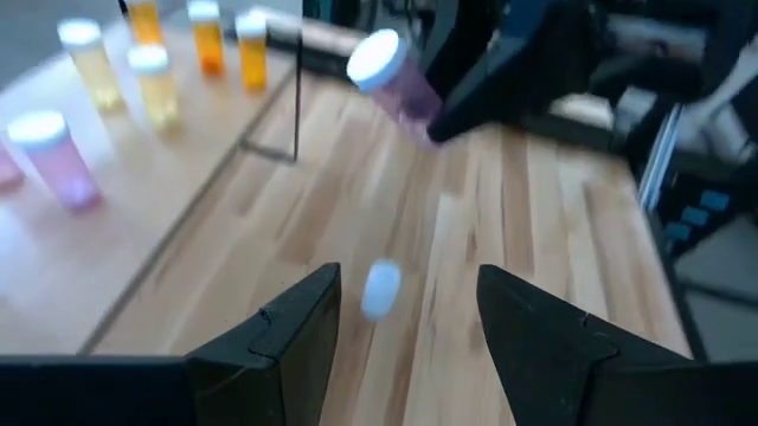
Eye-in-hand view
With pixel rows counted downward from the top edge, which has the larger row number, the pale yellow bottle at column 79, row 34 or the pink medicine bottle at column 38, row 129? the pink medicine bottle
Tearing strips off a print of this image starting at its bottom, which of the pink medicine bottle at column 38, row 129 or the pale yellow bottle at column 79, row 34 is torn away first? the pink medicine bottle
From the camera's view, if the gripper moved a little leftward, would the space between it and the pale yellow bottle at column 79, row 34 get larger or smaller? smaller
